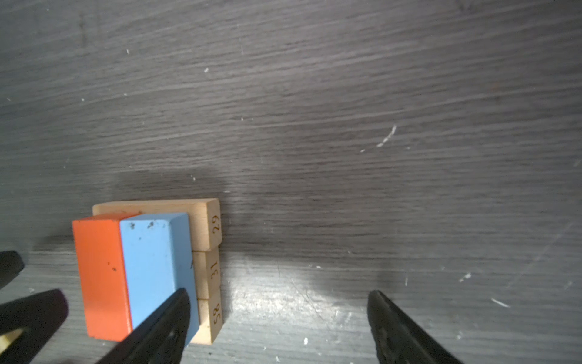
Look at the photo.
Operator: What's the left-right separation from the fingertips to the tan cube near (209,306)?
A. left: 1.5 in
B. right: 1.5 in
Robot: A
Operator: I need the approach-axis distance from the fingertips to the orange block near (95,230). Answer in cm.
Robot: 2.1 cm
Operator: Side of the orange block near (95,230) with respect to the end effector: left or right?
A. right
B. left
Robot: B
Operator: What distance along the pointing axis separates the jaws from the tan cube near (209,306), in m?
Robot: 0.011 m
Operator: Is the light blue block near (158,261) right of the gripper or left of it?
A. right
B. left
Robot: B
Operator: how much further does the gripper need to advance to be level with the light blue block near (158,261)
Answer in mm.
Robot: 10 mm
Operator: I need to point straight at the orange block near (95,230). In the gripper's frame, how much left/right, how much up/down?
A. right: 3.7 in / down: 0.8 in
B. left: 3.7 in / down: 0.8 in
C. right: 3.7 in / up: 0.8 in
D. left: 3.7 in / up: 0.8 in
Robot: D
